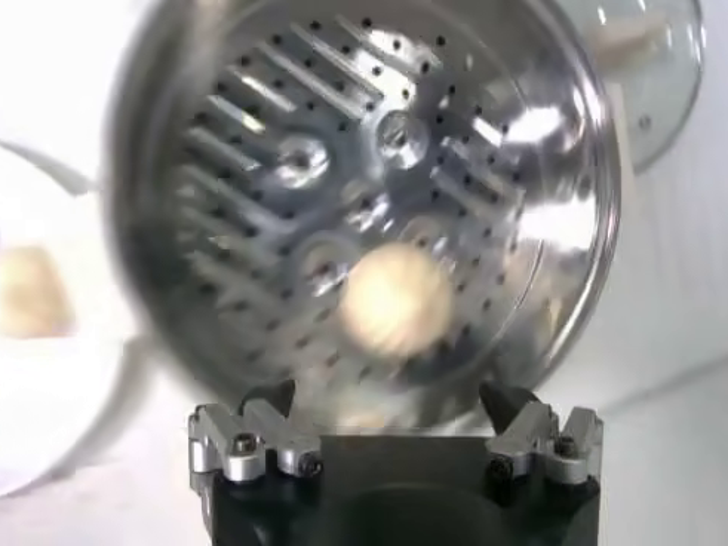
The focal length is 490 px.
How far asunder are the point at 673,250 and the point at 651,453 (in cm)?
24.7

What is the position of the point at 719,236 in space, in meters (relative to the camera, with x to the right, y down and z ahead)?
(0.450, -0.046, 0.607)

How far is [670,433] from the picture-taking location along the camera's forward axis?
522mm

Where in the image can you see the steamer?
(561, 178)

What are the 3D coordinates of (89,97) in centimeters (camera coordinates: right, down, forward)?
(-24.9, -15.9, 43.9)

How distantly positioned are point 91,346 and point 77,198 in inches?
5.37

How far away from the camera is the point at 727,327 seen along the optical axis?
2.025 feet

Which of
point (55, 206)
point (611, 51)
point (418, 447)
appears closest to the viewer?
point (418, 447)

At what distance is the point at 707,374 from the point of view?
567 millimetres

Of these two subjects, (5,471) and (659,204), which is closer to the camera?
(5,471)

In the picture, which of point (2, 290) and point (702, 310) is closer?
point (2, 290)

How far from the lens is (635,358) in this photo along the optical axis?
58.9 cm

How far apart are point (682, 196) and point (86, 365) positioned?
0.688 meters

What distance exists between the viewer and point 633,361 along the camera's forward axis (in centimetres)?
58.9

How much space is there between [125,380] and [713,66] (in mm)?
751

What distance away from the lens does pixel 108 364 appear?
17.73 inches

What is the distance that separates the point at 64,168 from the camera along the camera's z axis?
1.436 feet

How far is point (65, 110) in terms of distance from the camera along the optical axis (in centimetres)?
43.5
